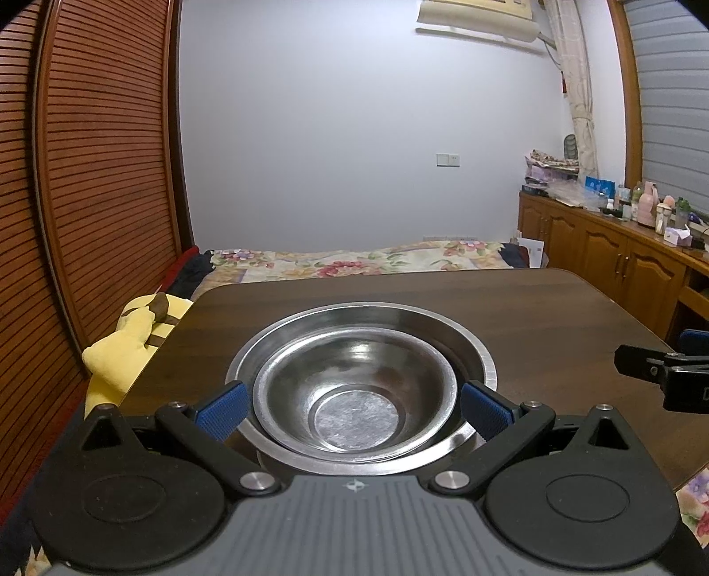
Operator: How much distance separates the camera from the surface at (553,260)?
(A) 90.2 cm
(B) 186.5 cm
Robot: B
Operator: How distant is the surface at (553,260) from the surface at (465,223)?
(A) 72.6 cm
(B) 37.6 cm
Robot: A
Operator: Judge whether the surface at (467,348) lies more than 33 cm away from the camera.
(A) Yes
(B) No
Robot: B
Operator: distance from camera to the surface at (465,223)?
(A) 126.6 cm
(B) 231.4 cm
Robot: B
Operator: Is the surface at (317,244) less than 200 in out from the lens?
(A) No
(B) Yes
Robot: B
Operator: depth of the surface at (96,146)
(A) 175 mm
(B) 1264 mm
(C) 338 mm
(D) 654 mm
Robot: D
